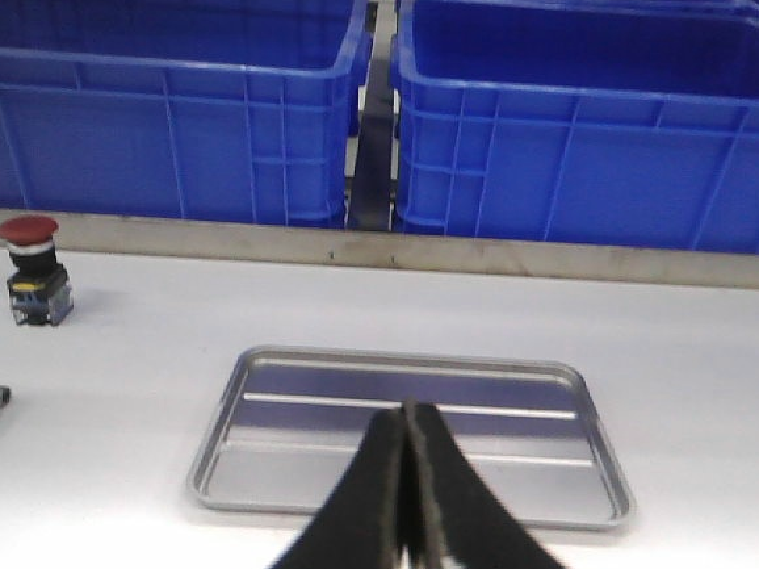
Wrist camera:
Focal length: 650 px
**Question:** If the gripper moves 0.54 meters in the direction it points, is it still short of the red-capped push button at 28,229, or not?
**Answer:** No

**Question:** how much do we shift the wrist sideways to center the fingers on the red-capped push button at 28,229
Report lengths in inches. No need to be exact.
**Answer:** 10 inches left

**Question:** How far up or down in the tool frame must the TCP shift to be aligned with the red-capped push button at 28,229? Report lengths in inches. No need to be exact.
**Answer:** 2 inches down

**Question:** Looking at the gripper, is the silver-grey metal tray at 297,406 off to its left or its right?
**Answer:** Left

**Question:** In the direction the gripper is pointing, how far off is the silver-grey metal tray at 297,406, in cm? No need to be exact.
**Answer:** 26 centimeters

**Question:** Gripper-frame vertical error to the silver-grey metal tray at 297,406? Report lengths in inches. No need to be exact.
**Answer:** 6 inches down

